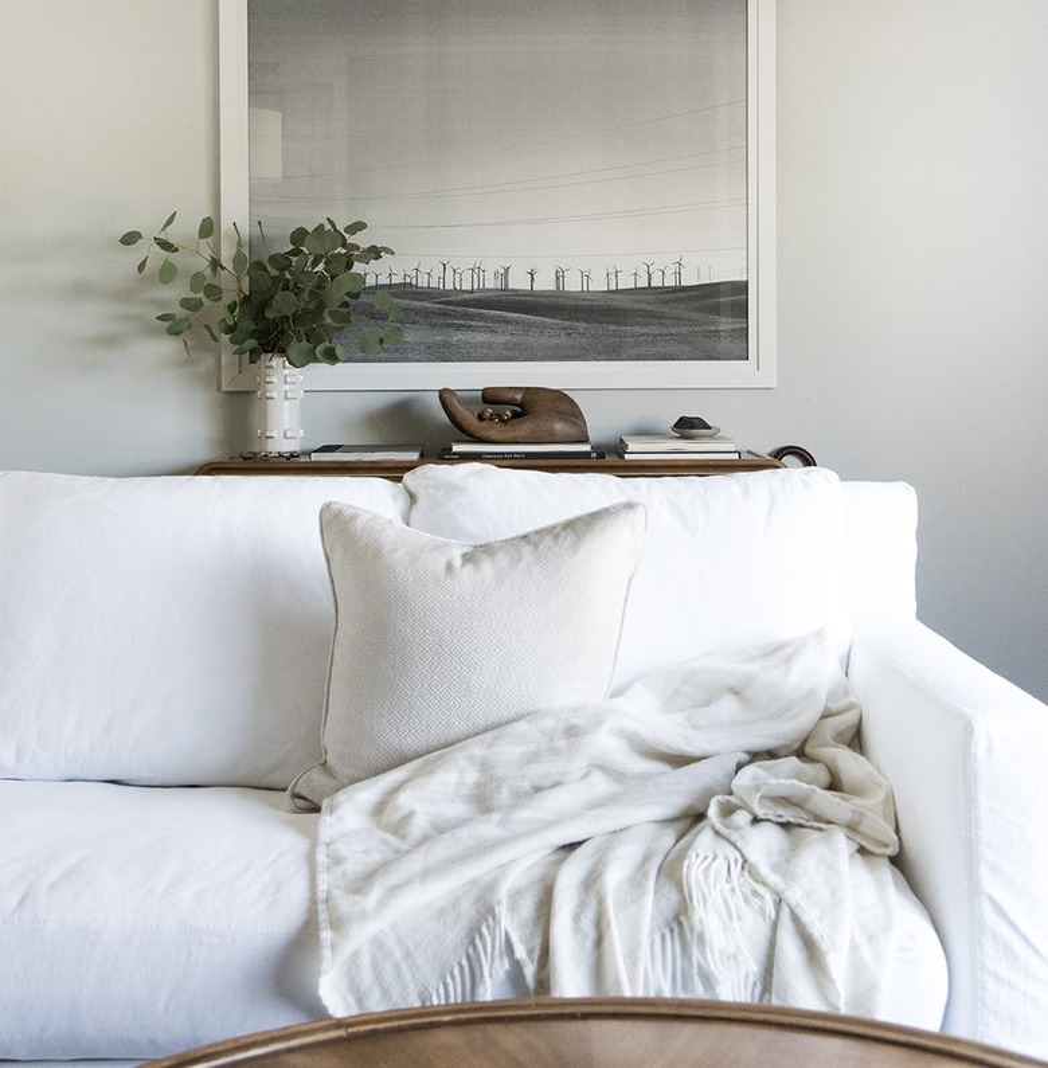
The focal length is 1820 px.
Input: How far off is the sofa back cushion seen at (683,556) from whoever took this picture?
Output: 2905 mm.
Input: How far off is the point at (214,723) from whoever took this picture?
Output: 2846 mm.
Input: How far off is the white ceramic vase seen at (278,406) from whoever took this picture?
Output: 3975 mm.
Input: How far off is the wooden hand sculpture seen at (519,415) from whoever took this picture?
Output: 4004 mm.
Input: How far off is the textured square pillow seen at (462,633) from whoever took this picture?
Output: 2675 mm.
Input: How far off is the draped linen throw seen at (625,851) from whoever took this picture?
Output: 2505 mm.
